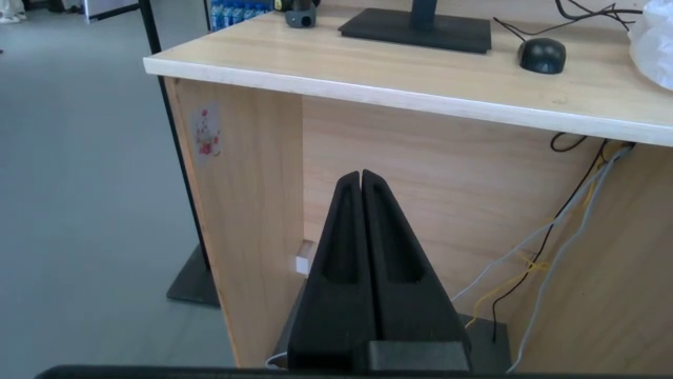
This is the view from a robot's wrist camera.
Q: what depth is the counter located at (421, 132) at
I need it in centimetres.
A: 88.6 centimetres
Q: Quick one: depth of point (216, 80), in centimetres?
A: 37.7 centimetres
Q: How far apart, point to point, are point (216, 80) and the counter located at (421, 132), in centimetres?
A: 62.1 centimetres
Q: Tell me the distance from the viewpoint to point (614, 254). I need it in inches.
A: 29.3 inches
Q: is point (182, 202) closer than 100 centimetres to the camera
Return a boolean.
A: false
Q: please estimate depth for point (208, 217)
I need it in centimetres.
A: 55.1 centimetres
